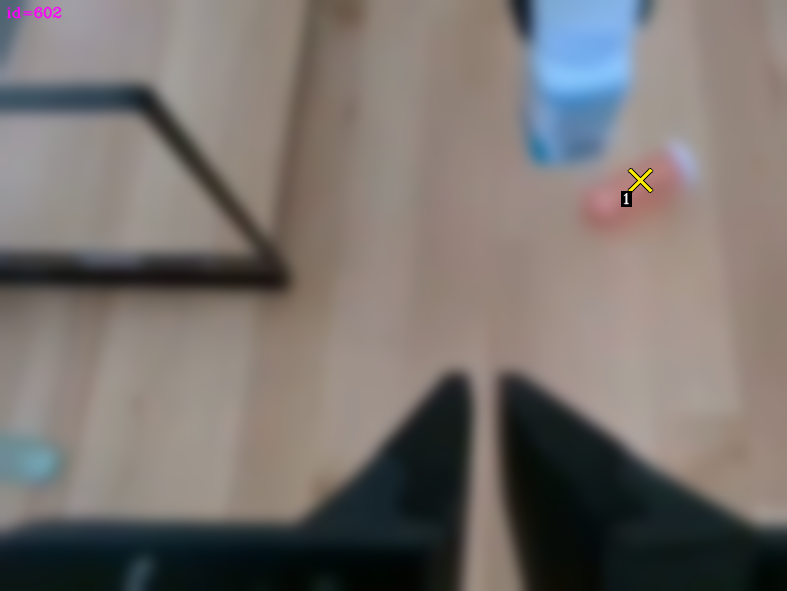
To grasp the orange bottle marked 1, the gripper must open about 30 mm.
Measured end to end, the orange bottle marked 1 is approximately 80 mm.
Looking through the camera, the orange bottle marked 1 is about 376 mm away.
